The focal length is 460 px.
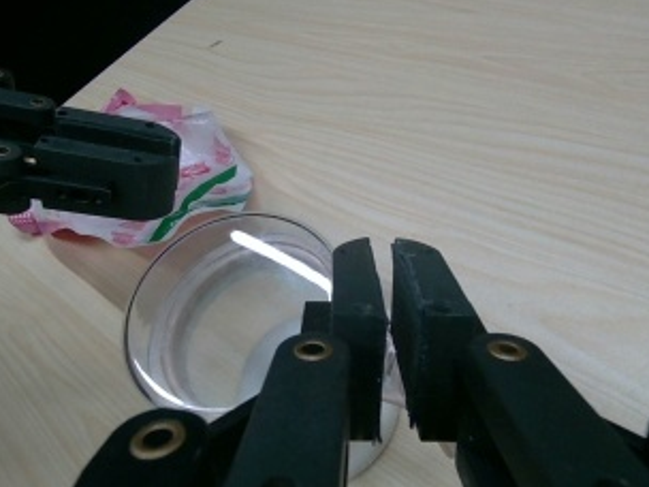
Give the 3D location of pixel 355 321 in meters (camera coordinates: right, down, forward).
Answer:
(0.005, 0.013, 0.077)

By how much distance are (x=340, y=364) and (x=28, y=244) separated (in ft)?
1.25

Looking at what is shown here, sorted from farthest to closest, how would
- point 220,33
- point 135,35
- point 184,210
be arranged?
point 135,35
point 220,33
point 184,210

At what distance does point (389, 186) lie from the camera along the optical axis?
30.4cm

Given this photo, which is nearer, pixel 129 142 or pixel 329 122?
pixel 129 142

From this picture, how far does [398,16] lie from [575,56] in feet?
0.53

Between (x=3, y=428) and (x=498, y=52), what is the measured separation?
42.0 centimetres

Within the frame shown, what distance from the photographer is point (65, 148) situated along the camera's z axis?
144 millimetres

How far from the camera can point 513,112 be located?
312 millimetres

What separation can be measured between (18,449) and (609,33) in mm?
474

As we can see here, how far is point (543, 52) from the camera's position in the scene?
339mm

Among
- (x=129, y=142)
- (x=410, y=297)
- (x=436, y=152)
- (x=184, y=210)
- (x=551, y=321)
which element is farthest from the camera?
(x=436, y=152)

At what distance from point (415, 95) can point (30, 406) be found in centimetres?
33.0

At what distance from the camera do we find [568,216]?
25.5cm

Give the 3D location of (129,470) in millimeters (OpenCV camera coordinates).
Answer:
(-22, 25, 52)

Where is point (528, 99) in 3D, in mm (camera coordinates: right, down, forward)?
(141, -100, 315)

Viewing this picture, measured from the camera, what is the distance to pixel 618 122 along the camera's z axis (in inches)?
11.17

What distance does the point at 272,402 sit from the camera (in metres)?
0.06

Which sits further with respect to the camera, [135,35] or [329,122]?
[135,35]

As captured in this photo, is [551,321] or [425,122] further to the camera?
[425,122]

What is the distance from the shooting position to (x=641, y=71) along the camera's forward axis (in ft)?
0.99

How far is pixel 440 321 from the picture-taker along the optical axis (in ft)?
0.25

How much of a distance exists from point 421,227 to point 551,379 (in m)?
0.22
